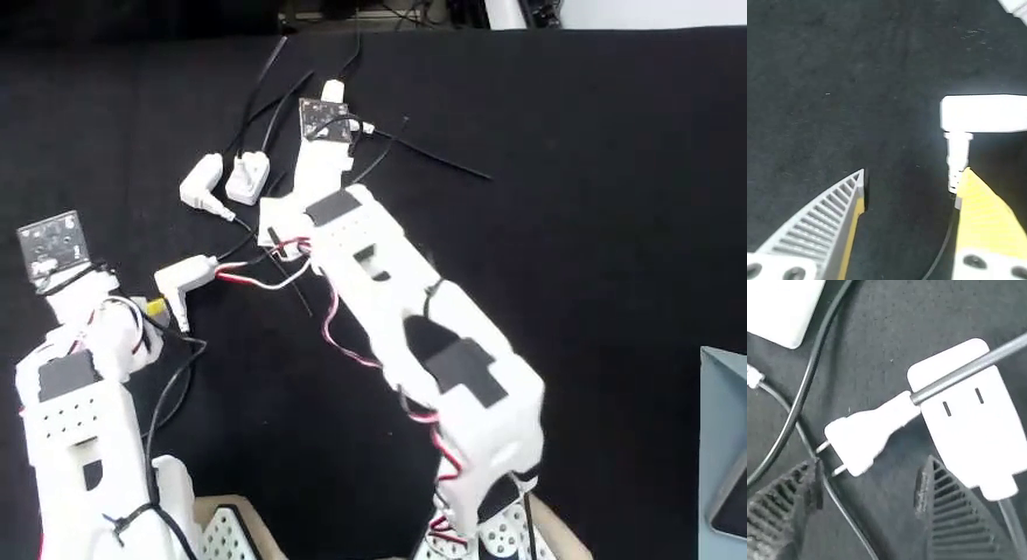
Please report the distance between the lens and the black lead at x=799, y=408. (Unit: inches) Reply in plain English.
I'd say 6.2 inches.
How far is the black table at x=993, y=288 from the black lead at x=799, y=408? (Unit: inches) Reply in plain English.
My estimate is 3.7 inches.
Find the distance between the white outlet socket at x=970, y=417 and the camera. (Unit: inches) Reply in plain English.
The depth is 5.2 inches.
